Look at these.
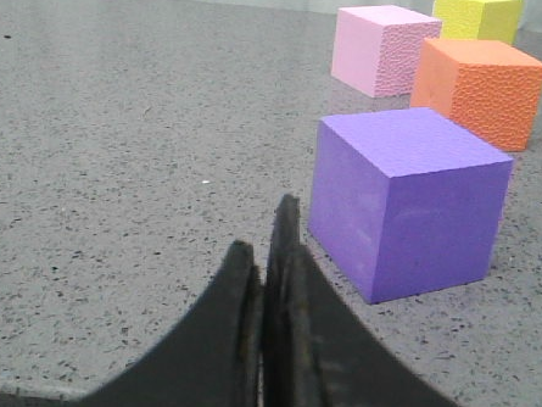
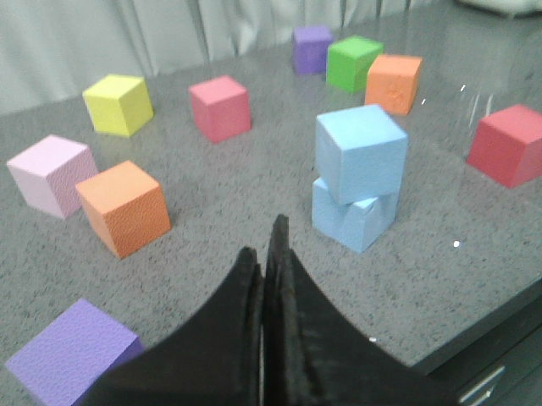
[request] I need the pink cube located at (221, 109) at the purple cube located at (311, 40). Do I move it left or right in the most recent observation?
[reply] Right.
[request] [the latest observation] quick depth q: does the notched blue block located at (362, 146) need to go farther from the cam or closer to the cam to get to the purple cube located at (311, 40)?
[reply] Farther.
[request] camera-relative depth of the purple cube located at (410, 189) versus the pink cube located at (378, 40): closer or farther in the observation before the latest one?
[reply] Closer.
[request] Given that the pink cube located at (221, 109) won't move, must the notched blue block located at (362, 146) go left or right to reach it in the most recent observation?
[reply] Left.
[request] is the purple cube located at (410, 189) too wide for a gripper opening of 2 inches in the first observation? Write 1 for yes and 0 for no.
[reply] 1
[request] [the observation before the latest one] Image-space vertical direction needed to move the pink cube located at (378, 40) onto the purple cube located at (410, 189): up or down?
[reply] Down.
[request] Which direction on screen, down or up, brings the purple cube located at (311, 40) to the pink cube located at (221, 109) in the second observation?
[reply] Down.
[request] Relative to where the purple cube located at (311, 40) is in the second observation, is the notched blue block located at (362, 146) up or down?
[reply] Down.
